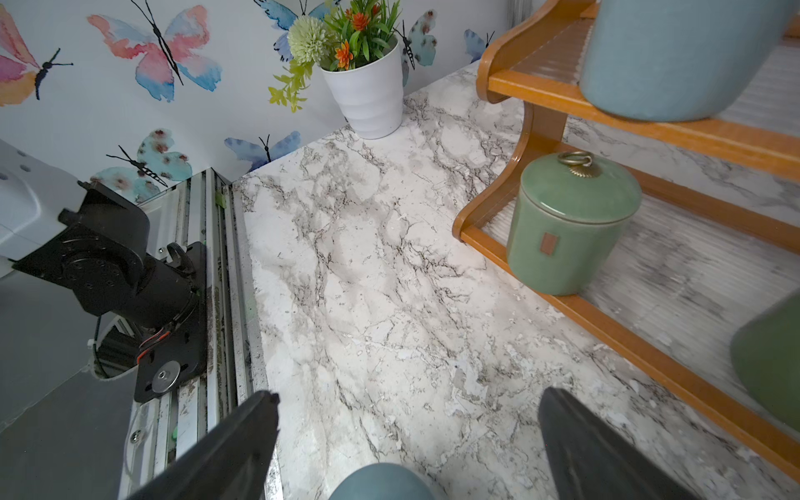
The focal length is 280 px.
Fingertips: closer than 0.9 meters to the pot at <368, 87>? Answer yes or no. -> Yes
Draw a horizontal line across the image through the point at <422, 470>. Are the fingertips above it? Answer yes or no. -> Yes
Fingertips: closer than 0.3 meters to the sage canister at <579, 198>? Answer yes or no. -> Yes
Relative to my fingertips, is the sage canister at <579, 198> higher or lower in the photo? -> Higher
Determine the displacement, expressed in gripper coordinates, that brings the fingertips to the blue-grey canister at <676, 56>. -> 0.123 meters to the right, then 0.104 meters up, then 0.088 meters forward
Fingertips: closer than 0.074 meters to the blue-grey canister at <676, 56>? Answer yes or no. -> No
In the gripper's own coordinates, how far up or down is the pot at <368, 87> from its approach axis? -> 0.101 meters up
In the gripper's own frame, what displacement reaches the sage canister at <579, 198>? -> 0.118 meters to the right, then 0.031 meters up, then 0.120 meters forward
